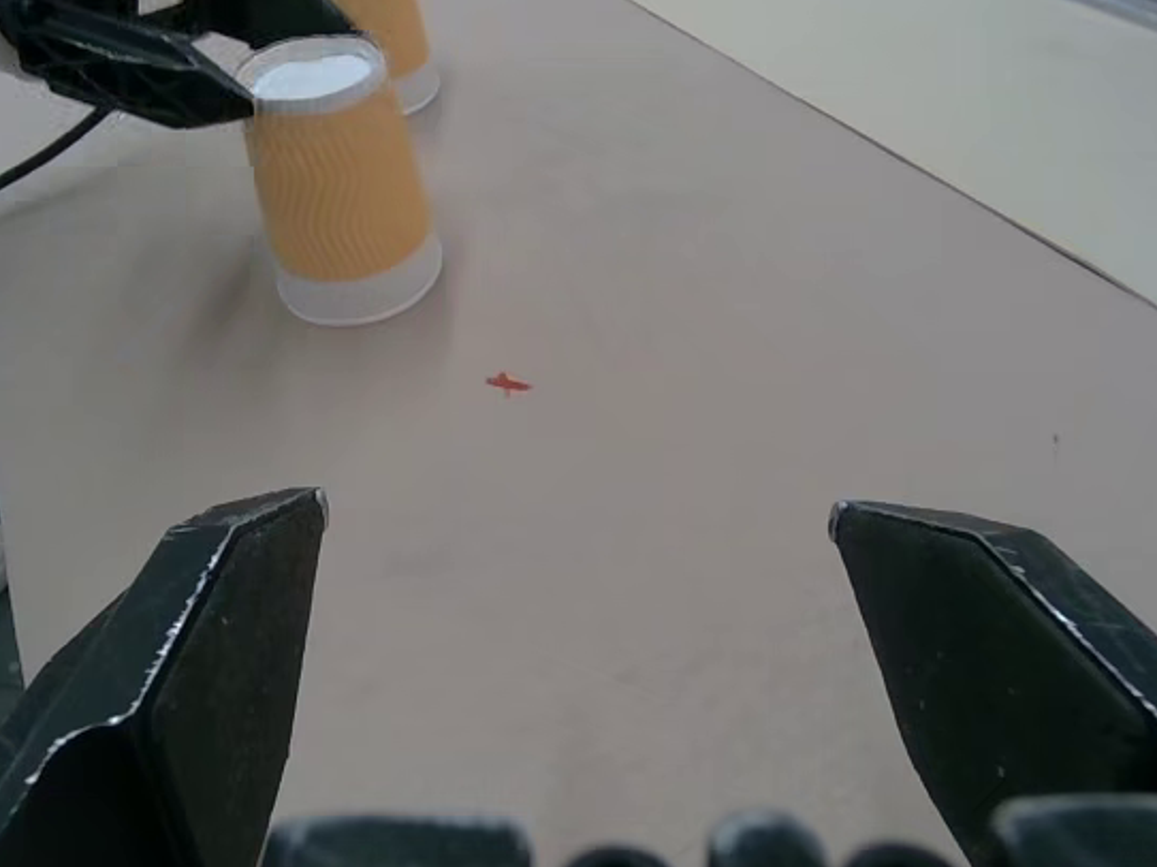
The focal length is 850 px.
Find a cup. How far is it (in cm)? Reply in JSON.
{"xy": [329, 148], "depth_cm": 28.8}
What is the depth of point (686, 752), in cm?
22.0
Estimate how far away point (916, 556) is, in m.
0.085
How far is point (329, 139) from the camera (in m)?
0.286
